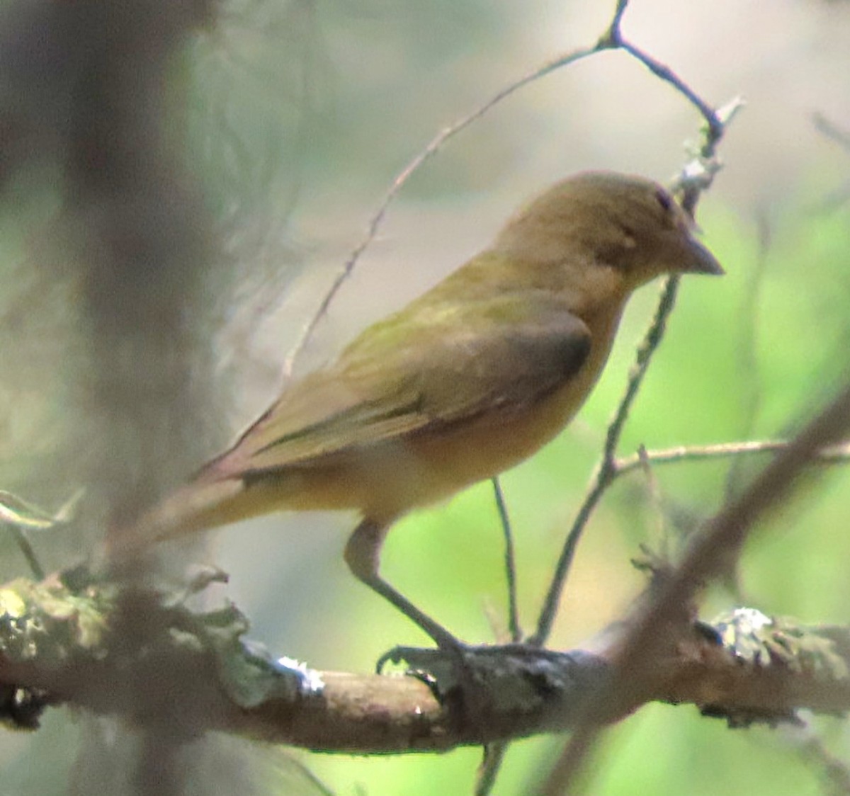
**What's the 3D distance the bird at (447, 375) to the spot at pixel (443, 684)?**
0.069 m.

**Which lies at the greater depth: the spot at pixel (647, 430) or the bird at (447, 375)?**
The spot at pixel (647, 430).

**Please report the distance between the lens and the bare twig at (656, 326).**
0.323 m.

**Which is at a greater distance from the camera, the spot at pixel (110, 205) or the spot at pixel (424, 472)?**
The spot at pixel (424, 472).

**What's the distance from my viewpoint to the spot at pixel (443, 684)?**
0.291 m.

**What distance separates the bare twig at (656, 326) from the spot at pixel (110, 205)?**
0.139 m.

